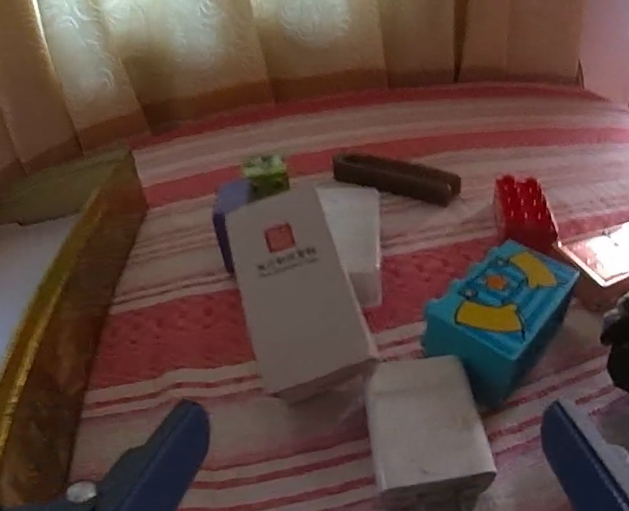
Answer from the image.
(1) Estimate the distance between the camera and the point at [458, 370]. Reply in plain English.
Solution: The point at [458, 370] sits about 13.2 cm away.
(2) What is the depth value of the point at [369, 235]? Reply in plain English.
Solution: 19.8 cm or so.
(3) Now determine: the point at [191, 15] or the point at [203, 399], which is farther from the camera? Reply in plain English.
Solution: The point at [191, 15], it's more distant.
